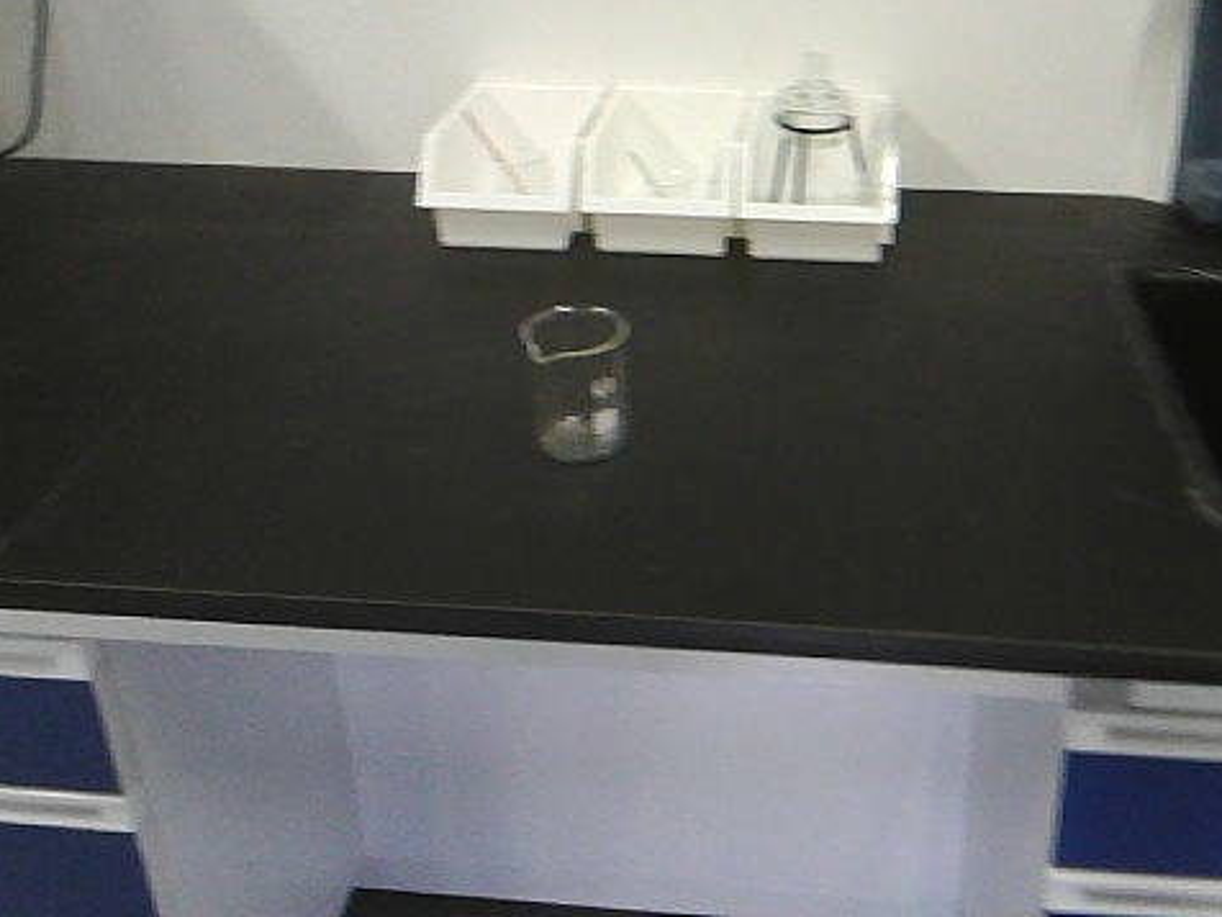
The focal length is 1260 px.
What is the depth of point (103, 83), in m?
1.50
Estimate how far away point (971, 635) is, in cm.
78.9
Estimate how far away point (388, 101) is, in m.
1.46
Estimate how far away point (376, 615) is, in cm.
83.0
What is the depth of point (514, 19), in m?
1.41
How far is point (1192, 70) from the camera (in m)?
1.35
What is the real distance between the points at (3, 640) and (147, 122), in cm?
79.8
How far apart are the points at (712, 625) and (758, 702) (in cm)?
55.3
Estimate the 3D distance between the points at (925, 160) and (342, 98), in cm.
67.9
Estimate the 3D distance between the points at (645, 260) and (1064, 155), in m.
0.49
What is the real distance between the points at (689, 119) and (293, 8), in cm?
47.2
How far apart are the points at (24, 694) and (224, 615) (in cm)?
18.5
